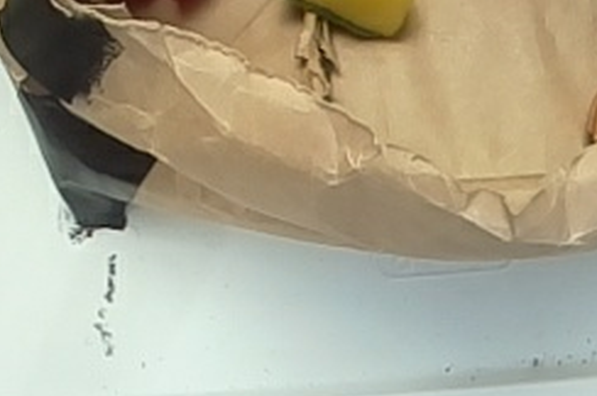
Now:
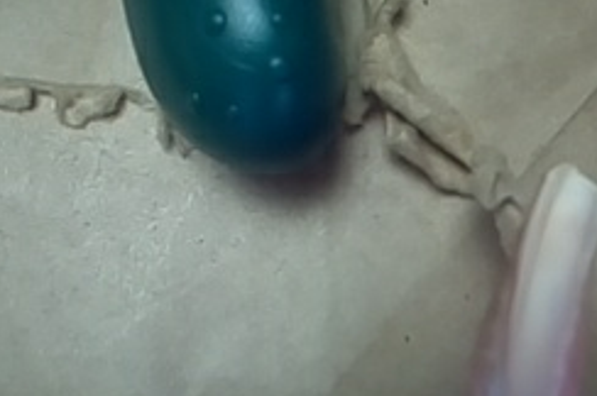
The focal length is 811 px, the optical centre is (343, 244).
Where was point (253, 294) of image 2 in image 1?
out of view
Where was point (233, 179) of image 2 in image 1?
out of view
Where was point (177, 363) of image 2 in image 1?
[541, 13]
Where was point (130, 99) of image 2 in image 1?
out of view
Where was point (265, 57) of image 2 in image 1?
out of view
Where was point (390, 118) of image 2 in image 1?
out of view
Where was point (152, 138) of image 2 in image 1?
out of view
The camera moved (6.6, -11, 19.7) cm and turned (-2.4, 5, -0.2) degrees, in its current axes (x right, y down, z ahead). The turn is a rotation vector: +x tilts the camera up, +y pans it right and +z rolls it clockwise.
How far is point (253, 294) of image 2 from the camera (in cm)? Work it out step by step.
In image 1: out of view, so can't triangulate
Depth ≈ 9.7 cm
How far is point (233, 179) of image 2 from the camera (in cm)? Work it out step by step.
In image 1: out of view, so can't triangulate
Depth ≈ 9.8 cm
